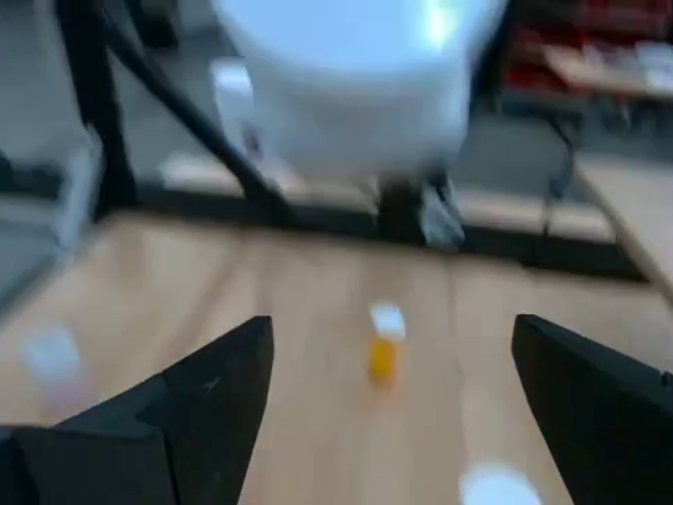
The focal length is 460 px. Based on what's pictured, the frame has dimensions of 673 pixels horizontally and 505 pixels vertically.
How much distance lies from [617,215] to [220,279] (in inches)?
15.05

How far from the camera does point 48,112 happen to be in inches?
121.71

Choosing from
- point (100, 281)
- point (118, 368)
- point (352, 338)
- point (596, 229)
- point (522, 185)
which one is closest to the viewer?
point (118, 368)

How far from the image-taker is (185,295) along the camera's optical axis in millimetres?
466

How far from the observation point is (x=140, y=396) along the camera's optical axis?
66 millimetres

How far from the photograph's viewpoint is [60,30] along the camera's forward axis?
467mm

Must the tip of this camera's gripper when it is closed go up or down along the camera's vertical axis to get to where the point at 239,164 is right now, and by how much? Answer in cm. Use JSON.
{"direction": "up", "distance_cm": 12.2}

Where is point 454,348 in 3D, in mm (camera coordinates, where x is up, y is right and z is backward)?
(-92, 113, -427)

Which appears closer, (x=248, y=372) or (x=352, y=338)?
(x=248, y=372)

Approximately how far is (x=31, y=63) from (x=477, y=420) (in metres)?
4.901

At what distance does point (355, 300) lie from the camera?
47.7 centimetres

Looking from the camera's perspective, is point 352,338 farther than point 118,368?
Yes

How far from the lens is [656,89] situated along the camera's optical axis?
2052 millimetres

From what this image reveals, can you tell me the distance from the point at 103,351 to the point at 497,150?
3425 millimetres

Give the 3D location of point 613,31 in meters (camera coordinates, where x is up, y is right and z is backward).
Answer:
(1.701, 2.136, -3.394)

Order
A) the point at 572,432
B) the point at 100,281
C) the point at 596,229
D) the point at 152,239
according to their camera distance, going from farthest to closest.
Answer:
1. the point at 596,229
2. the point at 152,239
3. the point at 100,281
4. the point at 572,432

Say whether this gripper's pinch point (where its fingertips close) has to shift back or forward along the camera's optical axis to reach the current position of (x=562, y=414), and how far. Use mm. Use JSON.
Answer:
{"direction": "back", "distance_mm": 25}

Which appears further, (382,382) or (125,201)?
(125,201)

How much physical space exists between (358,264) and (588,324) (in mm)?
258

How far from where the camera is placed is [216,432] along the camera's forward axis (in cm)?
7.3

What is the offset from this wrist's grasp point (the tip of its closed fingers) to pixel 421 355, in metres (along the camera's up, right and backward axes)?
(-0.077, 0.066, -0.308)

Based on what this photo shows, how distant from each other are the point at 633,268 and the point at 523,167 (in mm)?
2830

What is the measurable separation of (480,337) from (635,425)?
0.394 m

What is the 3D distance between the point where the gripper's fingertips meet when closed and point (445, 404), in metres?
0.294

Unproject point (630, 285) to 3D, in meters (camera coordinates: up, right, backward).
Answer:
(-0.040, 0.356, -0.532)

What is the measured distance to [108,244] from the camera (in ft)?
1.751

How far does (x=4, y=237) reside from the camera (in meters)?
0.525
